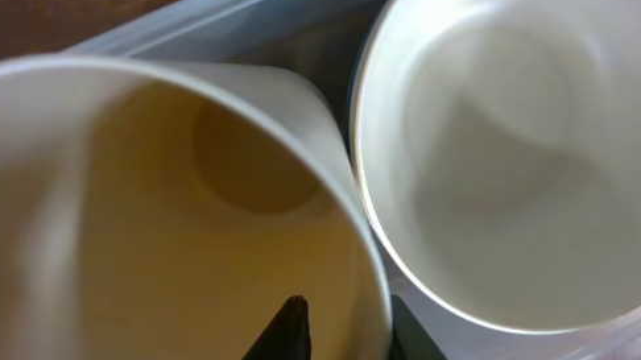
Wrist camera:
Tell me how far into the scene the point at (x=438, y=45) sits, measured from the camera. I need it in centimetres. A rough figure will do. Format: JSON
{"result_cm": 21}
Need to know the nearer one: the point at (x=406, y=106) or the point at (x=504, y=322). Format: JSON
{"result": "point at (x=504, y=322)"}
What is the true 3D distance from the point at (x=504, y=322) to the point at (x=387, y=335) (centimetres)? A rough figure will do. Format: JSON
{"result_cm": 12}
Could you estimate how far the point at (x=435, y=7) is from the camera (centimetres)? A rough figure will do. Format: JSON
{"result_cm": 18}
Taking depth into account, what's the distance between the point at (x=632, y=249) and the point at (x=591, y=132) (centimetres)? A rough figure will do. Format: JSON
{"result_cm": 6}
